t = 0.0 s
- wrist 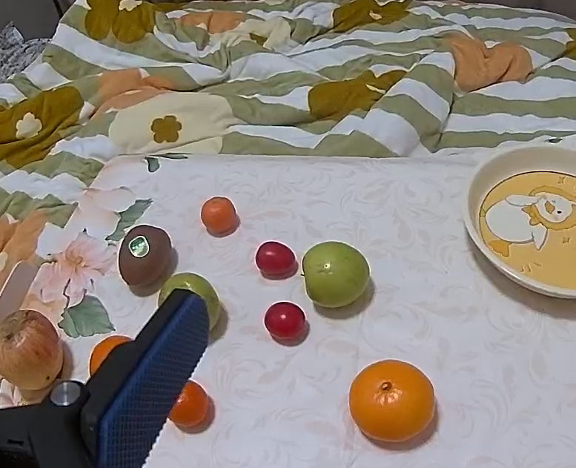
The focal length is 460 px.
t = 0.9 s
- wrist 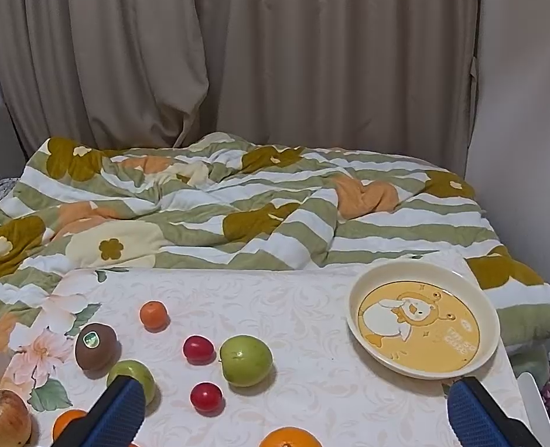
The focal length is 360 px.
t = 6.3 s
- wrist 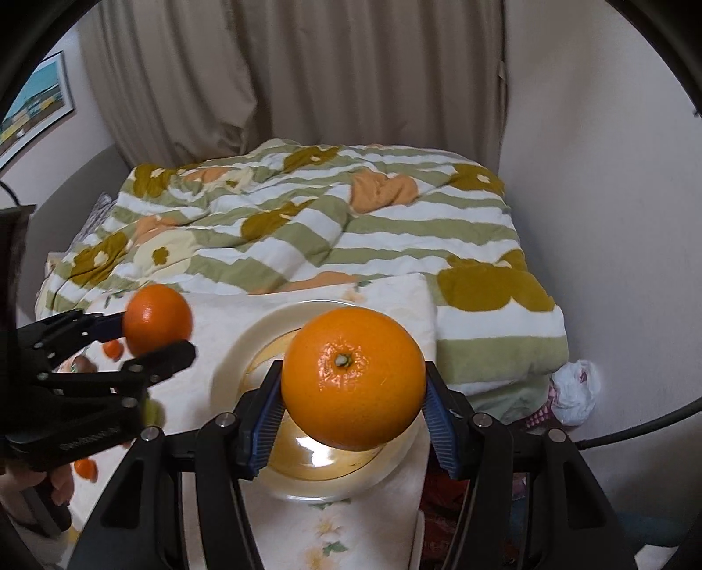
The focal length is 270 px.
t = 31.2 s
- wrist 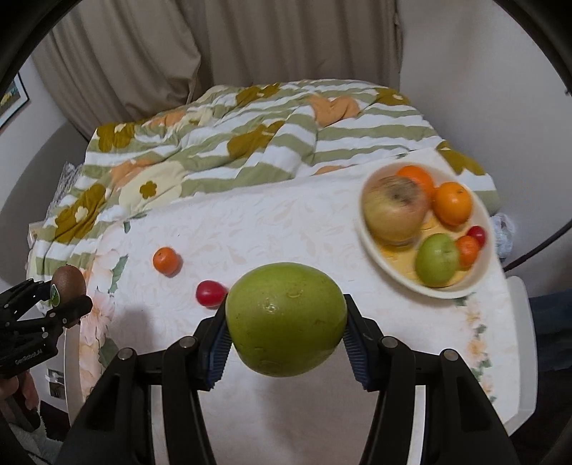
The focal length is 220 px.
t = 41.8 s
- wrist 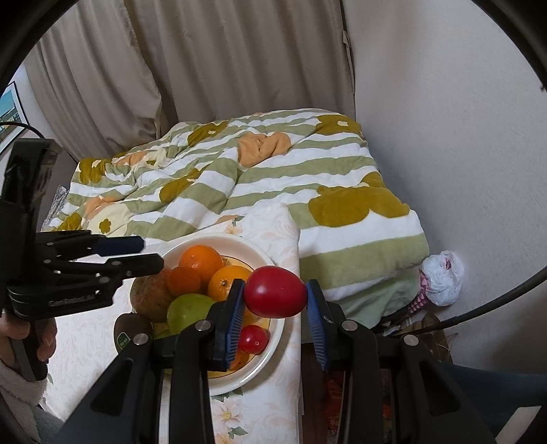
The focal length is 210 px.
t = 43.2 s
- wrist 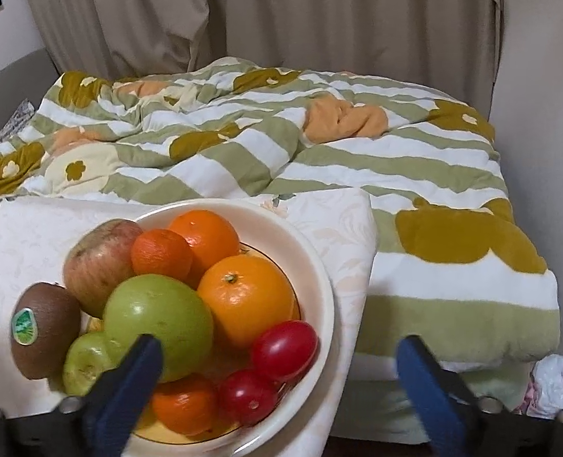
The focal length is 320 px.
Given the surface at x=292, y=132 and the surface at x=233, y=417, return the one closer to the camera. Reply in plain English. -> That would be the surface at x=233, y=417.
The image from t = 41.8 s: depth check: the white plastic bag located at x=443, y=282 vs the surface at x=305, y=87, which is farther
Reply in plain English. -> Probably the surface at x=305, y=87.
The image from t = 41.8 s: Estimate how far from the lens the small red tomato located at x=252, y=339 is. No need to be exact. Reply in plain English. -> Somewhere near 181 millimeters.
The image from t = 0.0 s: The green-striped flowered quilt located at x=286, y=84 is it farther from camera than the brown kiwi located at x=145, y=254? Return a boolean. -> True
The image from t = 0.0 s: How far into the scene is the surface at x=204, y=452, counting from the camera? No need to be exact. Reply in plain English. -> 319 millimeters.
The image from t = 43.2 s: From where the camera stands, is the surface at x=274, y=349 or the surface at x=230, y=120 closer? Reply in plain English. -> It's the surface at x=274, y=349.
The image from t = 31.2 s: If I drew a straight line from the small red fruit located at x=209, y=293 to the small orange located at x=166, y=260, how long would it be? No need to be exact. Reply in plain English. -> I get 80 millimeters.
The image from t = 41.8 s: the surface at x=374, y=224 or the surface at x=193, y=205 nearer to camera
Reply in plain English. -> The surface at x=374, y=224 is nearer the lens.
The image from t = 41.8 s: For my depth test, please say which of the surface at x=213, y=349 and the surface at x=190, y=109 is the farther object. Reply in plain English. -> The surface at x=190, y=109.
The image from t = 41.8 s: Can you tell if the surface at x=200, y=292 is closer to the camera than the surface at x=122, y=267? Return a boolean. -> False
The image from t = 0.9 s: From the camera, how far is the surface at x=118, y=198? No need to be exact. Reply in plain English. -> It's roughly 1065 millimeters from the lens.
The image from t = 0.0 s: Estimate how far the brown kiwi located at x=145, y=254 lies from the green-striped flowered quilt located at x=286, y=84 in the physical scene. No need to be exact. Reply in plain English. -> It comes to 653 millimeters.
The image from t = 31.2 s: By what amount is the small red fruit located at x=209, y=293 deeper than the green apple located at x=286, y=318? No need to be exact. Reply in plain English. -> About 144 millimeters further away.
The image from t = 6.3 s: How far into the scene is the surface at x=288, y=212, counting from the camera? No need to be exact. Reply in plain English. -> Around 722 millimeters.
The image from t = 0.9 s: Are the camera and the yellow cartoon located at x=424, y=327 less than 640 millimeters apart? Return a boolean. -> True
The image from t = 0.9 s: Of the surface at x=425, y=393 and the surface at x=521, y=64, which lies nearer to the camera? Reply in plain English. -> Closer: the surface at x=425, y=393
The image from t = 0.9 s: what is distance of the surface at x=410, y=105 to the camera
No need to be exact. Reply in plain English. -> Its depth is about 1470 millimeters.
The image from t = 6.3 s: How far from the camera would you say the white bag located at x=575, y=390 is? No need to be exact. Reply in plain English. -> About 435 millimeters.
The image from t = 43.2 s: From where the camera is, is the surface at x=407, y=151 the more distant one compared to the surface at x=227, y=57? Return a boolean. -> False
